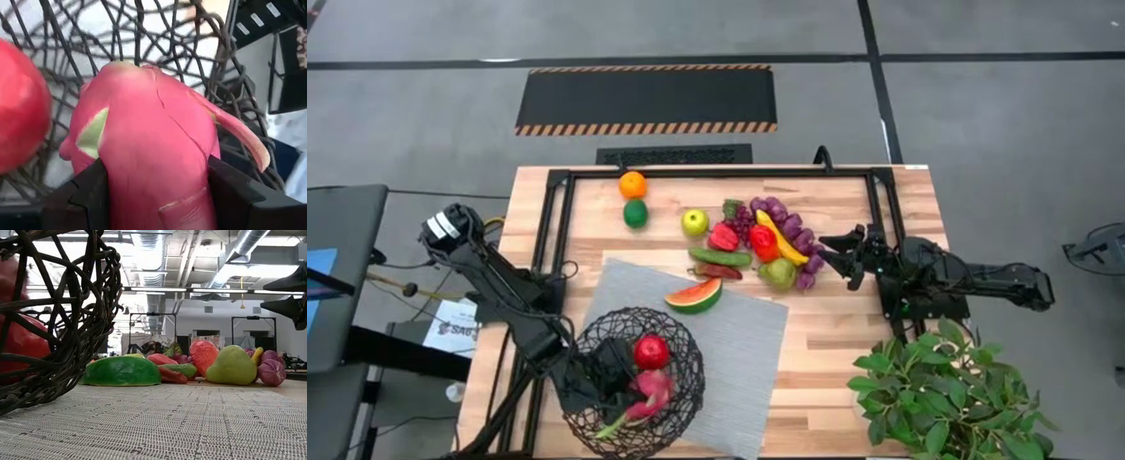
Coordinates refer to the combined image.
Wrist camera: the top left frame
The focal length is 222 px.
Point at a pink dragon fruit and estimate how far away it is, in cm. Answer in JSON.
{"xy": [149, 149], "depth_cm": 8.6}
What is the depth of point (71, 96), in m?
0.208
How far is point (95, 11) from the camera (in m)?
0.248
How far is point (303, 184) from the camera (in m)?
0.585
